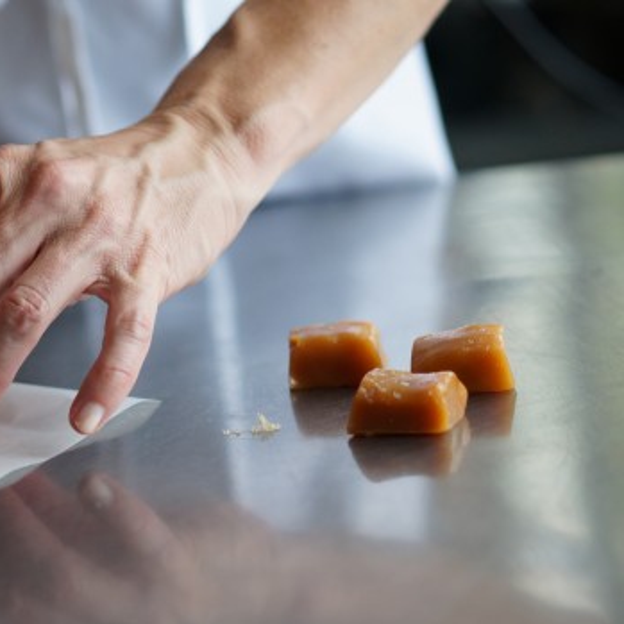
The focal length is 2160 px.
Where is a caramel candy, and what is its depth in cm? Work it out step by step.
Position in the image: (406, 403)
Opposite edges: (351, 408), (467, 397)
Size in the image = √((467 - 351)² + (408 - 397)²) = 117 px
Actual size ≈ 2.9 cm
Depth = focal length × actual size / size in the image = 2160 × 2.9 / 117 = 53.5 cm
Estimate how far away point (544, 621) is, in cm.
43.5
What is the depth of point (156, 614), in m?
0.46
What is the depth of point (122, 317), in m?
0.59
